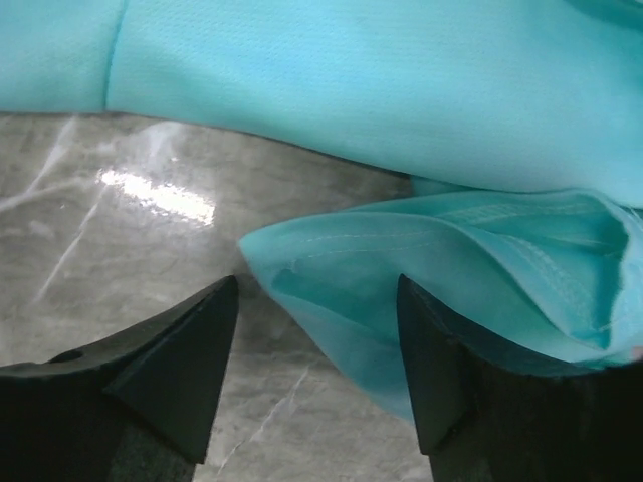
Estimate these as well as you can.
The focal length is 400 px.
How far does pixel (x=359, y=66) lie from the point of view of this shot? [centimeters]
10.8
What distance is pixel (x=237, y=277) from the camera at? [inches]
5.9
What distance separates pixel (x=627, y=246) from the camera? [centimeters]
12.6
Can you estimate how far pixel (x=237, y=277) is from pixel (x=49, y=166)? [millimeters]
75
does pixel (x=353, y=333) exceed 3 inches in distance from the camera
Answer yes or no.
Yes.
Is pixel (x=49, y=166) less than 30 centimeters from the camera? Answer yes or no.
Yes.
